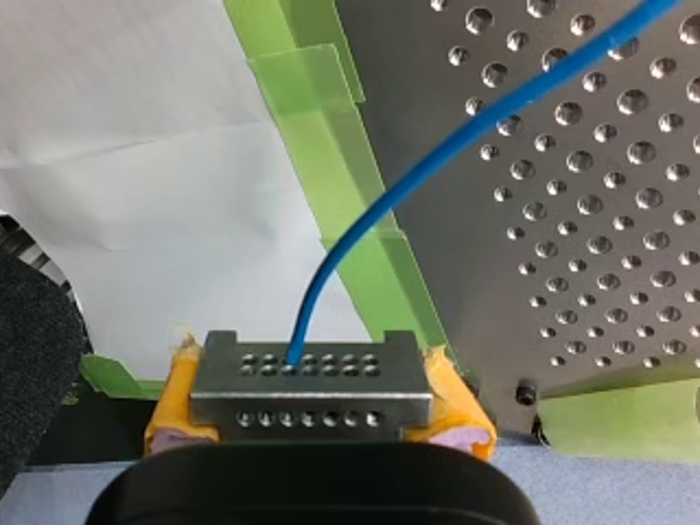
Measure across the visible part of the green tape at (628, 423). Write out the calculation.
Physical span ≈ 7.3 cm
Edges: (543, 422), (698, 422)
Apparent span = 698 - 543 = 155 px
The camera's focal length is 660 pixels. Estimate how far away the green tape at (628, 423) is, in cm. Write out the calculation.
Distance from the camera = focal length · physical span / apparent span = 660 · 7.3 / 155 = 31.1 cm
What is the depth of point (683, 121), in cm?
21.6
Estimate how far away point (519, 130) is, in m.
0.24
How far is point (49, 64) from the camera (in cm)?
32.5
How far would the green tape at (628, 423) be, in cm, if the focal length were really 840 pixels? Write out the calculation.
Distance from the camera = focal length · physical span / apparent span = 840 · 7.3 / 155 = 39.6 cm
